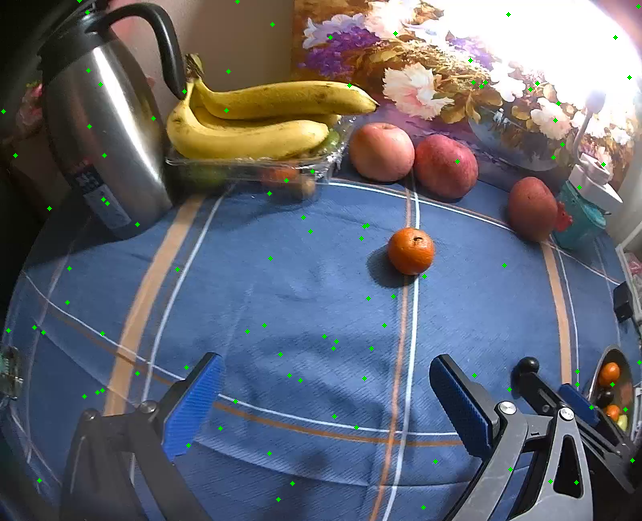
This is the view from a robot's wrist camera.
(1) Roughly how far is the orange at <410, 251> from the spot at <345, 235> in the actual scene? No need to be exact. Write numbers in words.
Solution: Six centimetres
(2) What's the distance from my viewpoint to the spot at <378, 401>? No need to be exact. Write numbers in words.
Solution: Sixteen centimetres
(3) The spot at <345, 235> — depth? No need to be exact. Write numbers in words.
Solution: Twenty-two centimetres
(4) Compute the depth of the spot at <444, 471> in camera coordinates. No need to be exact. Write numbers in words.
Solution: Thirteen centimetres
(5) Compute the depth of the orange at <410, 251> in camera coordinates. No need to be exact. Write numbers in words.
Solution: Eighteen centimetres
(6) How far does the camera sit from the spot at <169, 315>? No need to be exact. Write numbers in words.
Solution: Eighteen centimetres
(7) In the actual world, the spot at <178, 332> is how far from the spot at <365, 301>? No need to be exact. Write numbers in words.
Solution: Fifteen centimetres
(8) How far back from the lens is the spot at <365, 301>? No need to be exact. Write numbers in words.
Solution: Nineteen centimetres
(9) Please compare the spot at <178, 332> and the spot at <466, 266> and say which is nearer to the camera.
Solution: The spot at <178, 332>
